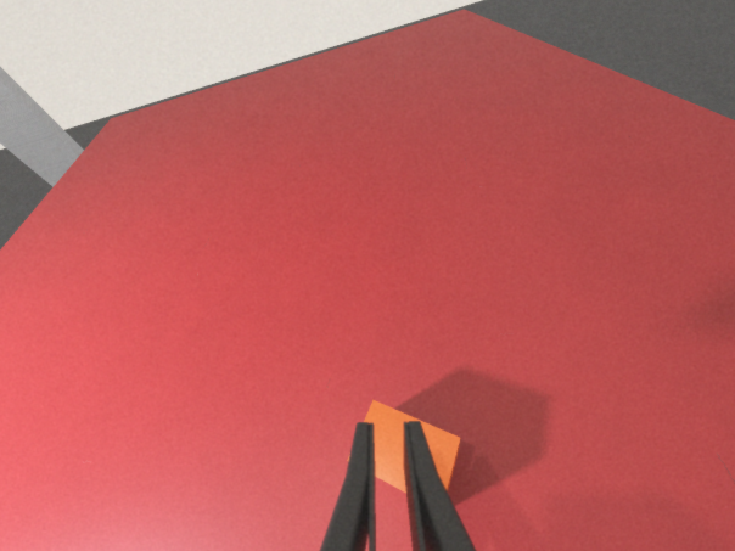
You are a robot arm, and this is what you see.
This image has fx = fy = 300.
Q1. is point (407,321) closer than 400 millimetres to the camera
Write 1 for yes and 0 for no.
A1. 1

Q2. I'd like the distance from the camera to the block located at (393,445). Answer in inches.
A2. 6.2 inches

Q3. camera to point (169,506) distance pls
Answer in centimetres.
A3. 19.4 centimetres

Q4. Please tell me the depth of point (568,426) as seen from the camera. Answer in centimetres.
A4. 17.3 centimetres

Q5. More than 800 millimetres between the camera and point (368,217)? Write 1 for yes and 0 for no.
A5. 0

